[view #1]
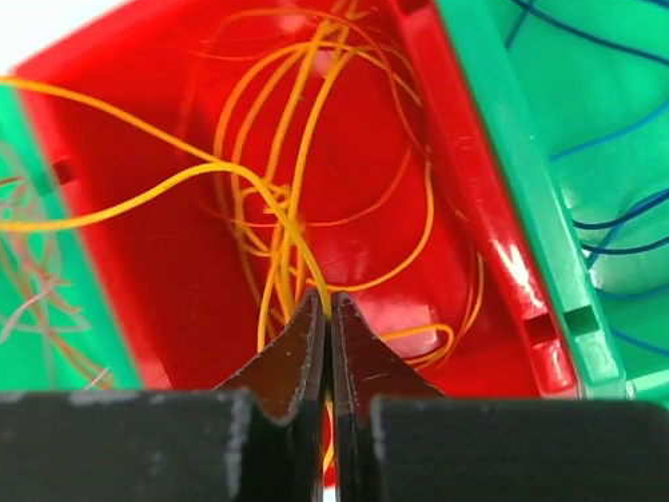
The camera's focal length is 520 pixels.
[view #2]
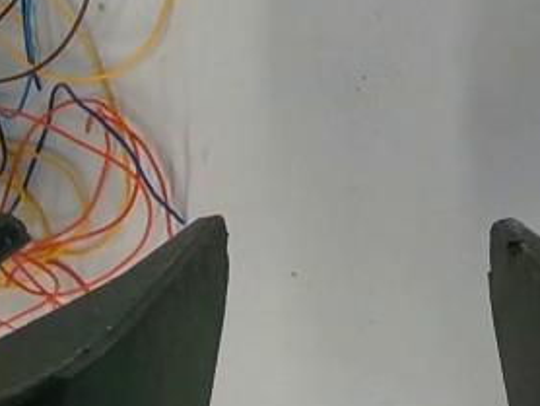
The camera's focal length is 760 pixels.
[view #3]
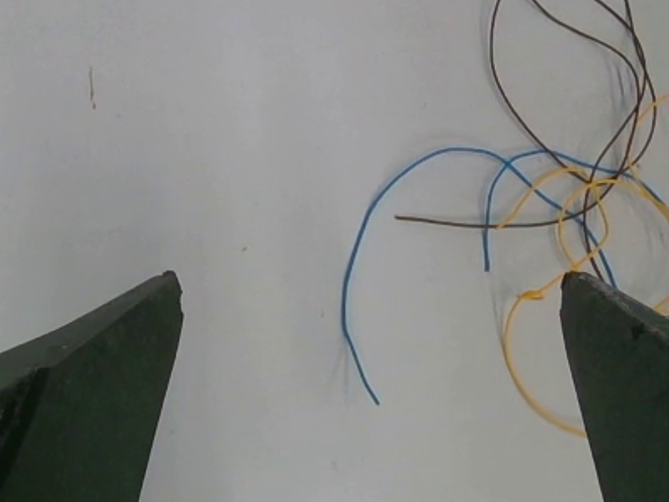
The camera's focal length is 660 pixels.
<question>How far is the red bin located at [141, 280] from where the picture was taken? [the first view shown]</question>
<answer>16.5 centimetres</answer>
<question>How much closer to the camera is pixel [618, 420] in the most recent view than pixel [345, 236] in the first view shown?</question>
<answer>10.1 centimetres</answer>
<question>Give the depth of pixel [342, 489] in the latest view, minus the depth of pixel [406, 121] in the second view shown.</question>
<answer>6.2 centimetres</answer>
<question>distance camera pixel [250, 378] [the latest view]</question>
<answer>35.5 centimetres</answer>
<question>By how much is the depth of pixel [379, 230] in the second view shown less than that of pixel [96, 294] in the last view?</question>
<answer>4.6 centimetres</answer>
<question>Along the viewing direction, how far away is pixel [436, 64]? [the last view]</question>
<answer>40.4 centimetres</answer>
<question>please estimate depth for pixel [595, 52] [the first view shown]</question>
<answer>18.3 centimetres</answer>
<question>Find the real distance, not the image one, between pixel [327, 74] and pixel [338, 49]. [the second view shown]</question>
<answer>1.1 centimetres</answer>
